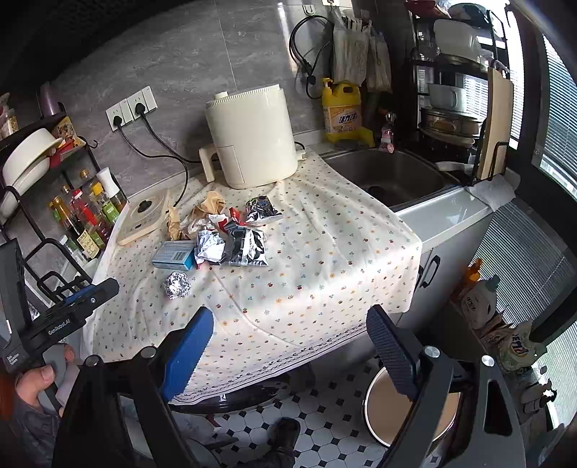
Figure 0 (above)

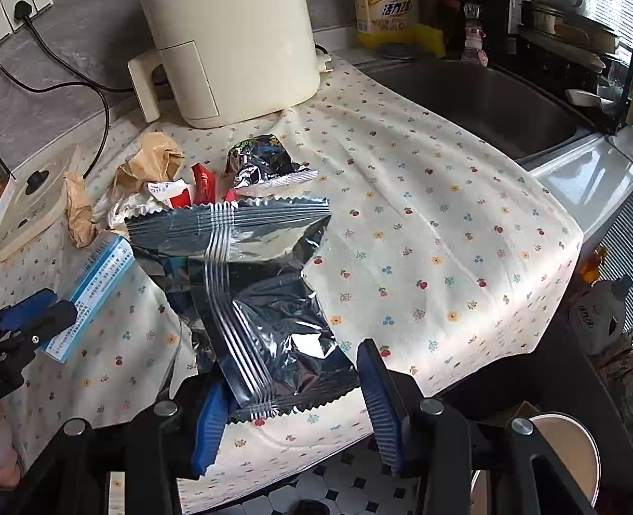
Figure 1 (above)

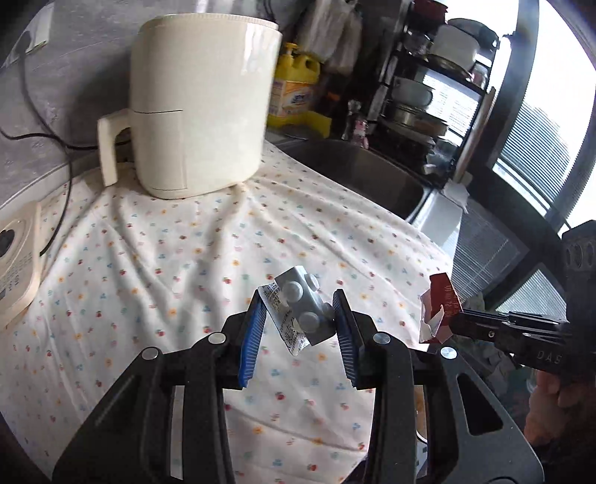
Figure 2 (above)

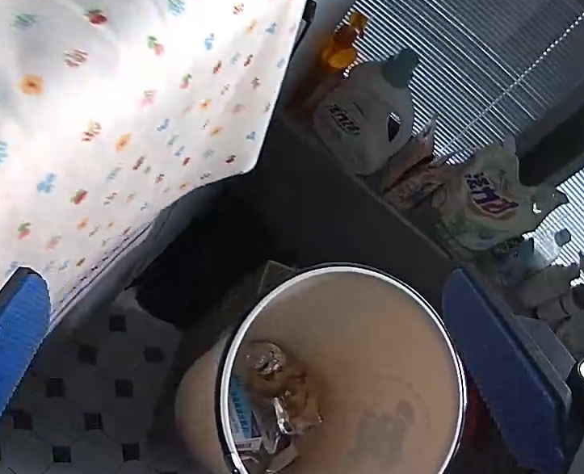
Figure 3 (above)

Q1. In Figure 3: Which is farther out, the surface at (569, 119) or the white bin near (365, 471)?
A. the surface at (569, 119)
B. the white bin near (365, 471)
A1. A

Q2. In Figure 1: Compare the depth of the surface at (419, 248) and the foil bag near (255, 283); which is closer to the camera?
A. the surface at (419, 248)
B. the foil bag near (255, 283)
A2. B

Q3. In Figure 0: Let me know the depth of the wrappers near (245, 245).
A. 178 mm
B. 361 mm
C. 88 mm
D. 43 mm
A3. B

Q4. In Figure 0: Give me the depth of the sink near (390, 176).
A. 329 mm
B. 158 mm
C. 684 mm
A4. C

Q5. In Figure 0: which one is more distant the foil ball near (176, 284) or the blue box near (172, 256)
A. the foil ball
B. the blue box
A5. B

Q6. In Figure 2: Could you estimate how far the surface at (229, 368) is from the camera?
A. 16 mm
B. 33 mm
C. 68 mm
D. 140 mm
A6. C

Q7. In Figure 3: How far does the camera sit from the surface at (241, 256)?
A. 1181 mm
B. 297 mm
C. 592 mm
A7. A

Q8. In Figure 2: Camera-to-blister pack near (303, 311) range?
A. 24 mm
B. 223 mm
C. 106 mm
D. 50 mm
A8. C

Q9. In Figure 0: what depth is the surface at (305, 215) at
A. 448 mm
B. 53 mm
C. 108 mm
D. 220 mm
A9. A

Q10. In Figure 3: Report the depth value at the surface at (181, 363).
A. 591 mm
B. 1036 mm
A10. B

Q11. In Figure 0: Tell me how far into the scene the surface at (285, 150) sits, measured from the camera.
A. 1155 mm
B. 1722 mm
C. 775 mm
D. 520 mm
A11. D

